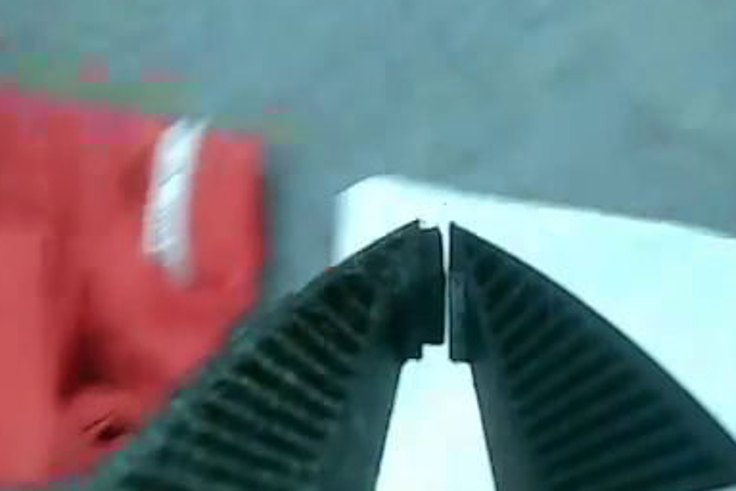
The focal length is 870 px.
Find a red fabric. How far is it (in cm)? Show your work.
Position in the image: (45, 336)
Opposite edges: (78, 106), (78, 470)
Span in the image = 470 − 106 = 364 px
Physical span ≈ 11.9 cm
Depth = focal length × physical span ÷ span in the image = 870 × 11.9 ÷ 364 = 28.4 cm
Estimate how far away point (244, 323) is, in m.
0.301
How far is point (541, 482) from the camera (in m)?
0.087
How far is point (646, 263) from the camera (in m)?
0.342
